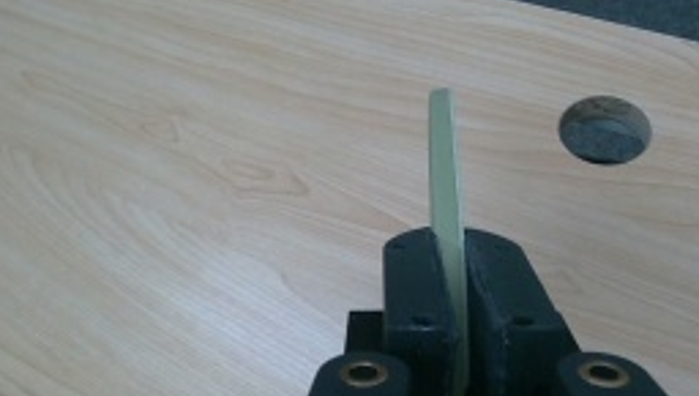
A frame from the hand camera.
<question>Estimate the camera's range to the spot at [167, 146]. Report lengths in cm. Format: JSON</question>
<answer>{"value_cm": 38.1}</answer>
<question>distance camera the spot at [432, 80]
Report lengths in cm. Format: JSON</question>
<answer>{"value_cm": 36.9}</answer>
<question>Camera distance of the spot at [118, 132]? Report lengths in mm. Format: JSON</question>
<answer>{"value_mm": 396}</answer>
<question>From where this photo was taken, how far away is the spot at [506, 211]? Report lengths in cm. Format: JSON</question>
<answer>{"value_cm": 30.7}</answer>
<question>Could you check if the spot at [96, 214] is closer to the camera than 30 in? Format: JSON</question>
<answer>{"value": true}</answer>
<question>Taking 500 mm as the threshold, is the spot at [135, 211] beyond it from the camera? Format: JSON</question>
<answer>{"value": false}</answer>
